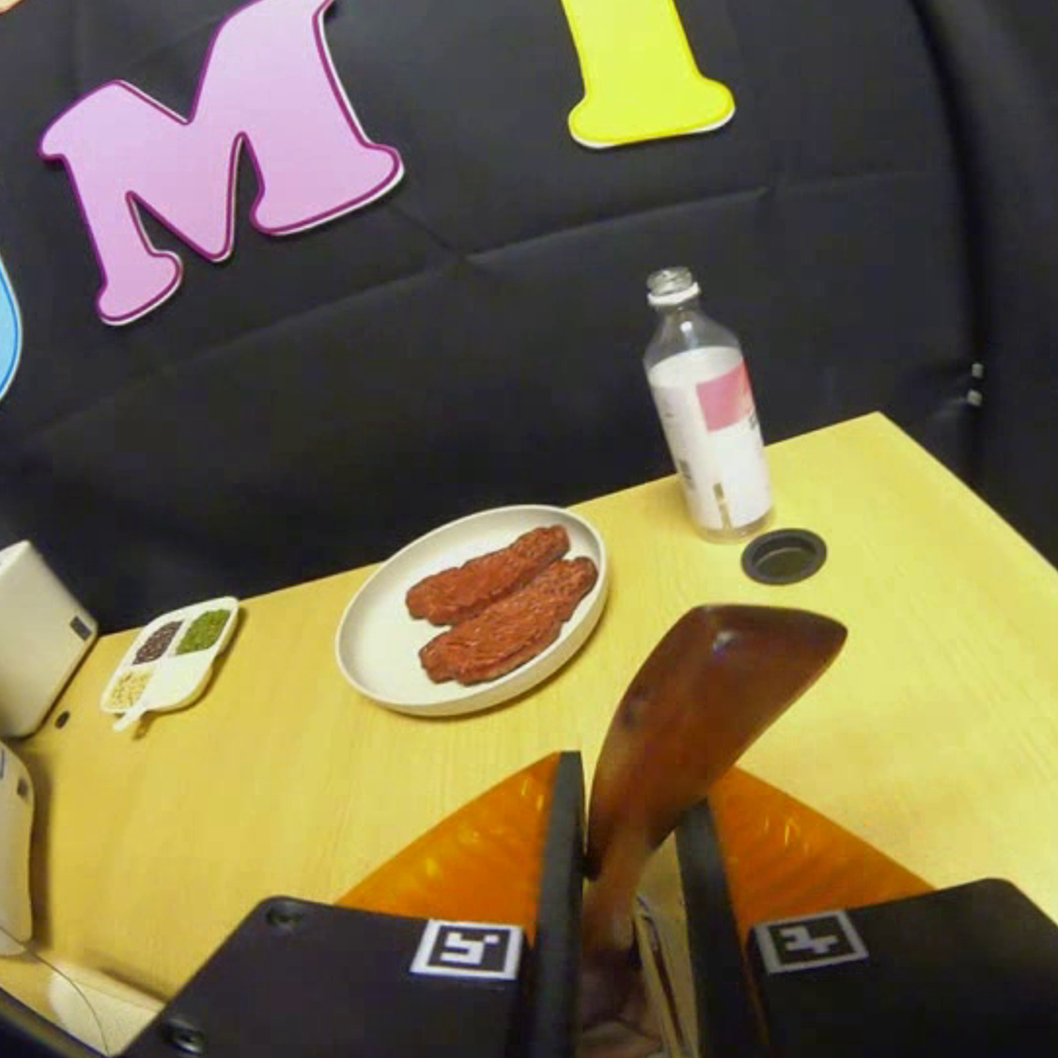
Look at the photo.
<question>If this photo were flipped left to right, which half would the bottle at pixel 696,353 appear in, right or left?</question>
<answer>left</answer>
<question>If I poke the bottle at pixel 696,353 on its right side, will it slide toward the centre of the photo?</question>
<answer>yes</answer>
